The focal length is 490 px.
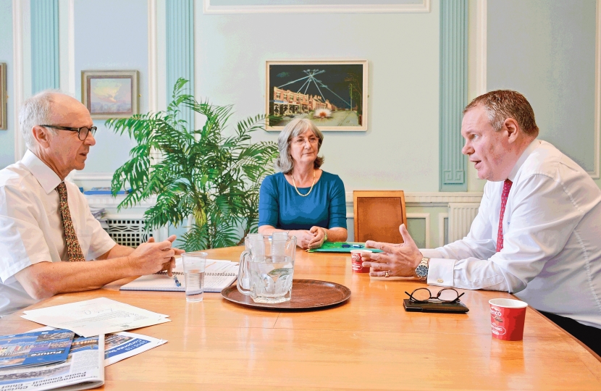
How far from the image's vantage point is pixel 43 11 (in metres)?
4.40

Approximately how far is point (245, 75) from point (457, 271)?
3267 millimetres

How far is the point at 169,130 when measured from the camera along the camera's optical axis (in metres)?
3.50

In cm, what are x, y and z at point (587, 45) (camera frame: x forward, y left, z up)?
(422, -247, 129)

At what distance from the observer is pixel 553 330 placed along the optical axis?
112cm

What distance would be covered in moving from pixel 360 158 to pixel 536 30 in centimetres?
187

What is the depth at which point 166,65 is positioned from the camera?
4398 millimetres

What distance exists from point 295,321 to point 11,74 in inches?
174

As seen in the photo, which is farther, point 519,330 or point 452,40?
point 452,40

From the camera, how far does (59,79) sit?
14.6 ft

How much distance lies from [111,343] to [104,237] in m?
1.21

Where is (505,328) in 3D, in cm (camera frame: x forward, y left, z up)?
(103, -43, -28)

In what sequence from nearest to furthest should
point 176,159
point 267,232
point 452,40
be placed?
1. point 267,232
2. point 176,159
3. point 452,40

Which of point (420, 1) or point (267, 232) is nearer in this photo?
point (267, 232)

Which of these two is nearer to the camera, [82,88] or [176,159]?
[176,159]

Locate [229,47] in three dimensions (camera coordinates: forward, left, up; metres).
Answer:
(4.37, 0.64, 1.32)

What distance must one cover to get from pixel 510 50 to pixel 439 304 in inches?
143

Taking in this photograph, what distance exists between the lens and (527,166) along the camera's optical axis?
1633 millimetres

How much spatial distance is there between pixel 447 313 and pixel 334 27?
11.6 ft

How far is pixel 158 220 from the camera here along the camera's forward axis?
140 inches

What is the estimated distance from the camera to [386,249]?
166 cm

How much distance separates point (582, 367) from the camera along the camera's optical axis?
89 cm

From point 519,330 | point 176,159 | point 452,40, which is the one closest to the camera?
point 519,330
